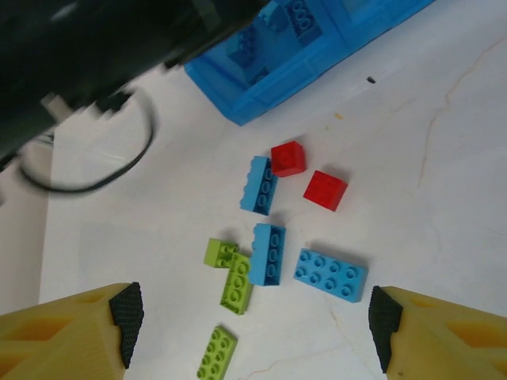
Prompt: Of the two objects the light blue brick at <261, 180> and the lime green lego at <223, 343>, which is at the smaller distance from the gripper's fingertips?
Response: light blue brick

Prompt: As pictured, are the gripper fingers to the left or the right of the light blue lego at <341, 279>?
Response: left

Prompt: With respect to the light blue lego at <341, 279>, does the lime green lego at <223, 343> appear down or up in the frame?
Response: down

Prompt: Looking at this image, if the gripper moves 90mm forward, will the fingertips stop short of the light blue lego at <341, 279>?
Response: Yes.

